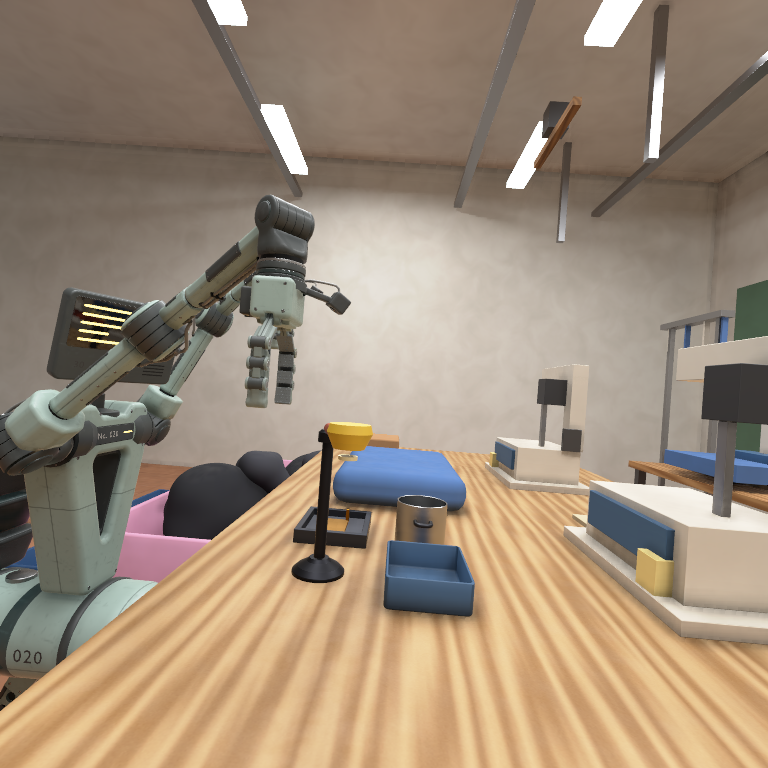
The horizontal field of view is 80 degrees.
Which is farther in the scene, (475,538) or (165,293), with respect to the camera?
(165,293)

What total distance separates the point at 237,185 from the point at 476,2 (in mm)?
3564

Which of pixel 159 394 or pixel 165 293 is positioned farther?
pixel 165 293

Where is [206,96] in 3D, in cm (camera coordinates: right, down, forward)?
(-183.7, -297.5, 473.7)

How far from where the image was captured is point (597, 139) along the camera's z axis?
4.96 meters

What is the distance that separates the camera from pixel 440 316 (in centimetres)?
574.3

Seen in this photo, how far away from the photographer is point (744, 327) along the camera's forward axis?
4.96 metres

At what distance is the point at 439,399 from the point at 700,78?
3909 mm

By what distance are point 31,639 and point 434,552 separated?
84.8 centimetres

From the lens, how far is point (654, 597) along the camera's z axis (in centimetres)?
88.6

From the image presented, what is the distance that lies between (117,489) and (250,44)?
169.43 inches

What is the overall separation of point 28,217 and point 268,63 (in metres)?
4.01

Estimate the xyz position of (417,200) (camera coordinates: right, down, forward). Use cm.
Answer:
(42.2, -231.3, 577.2)

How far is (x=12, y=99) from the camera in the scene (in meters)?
5.07

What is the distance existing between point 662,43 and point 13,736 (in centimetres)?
458.1

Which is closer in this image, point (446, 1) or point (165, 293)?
point (446, 1)

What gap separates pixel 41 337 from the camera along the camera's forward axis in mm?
5873

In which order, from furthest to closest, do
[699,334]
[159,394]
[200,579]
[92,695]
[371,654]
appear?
1. [699,334]
2. [159,394]
3. [200,579]
4. [371,654]
5. [92,695]

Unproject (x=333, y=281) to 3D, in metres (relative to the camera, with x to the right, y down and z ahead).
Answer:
(-0.638, -1.295, 5.785)

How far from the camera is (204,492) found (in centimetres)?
215.1

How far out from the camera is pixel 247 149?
226.98 inches

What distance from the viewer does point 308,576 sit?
2.975 ft

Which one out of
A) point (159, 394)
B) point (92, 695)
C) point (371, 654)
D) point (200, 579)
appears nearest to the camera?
point (92, 695)
